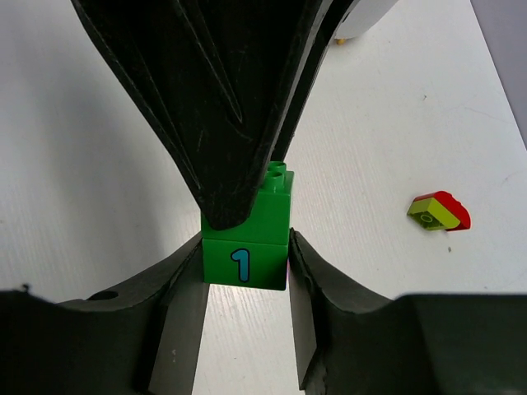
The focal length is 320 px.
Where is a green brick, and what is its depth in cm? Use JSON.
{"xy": [224, 255], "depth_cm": 12.0}
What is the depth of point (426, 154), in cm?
42.0
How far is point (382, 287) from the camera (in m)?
0.362
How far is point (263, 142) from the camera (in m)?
0.094
